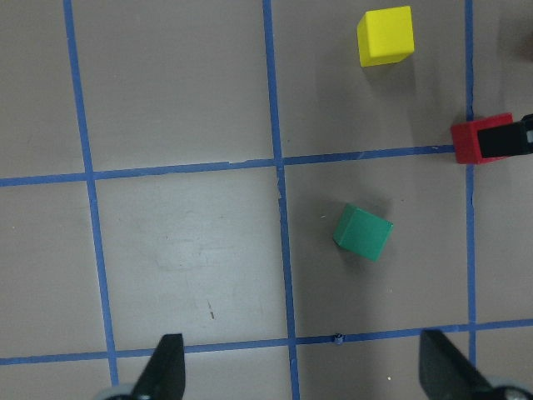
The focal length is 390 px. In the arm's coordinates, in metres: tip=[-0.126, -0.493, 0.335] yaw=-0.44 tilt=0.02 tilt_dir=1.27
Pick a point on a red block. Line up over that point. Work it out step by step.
Red block: pixel (463, 132)
Spot straight below the gripper: (279, 224)
Error right in the image ≈ 0.219 m
Error up in the image ≈ 0.112 m
Image right, in the arm's axes = (cos(yaw), sin(yaw)) = (cos(-0.44), sin(-0.44)) = (0.905, -0.426)
Image up, in the arm's axes = (-sin(yaw), cos(yaw)) = (0.426, 0.905)
Move = error right × image right + error up × image up = 0.219 × (0.905, -0.426) + 0.112 × (0.426, 0.905) = (0.246, 0.008) m
New position = tip + move = (-0.126, -0.493) + (0.246, 0.008) = (0.120, -0.485) m
Distance to move = √(0.246² + 0.008²) = 0.246 m
Already lined up (within 0.02 m)? 0.246 ≥ 0.02, so no
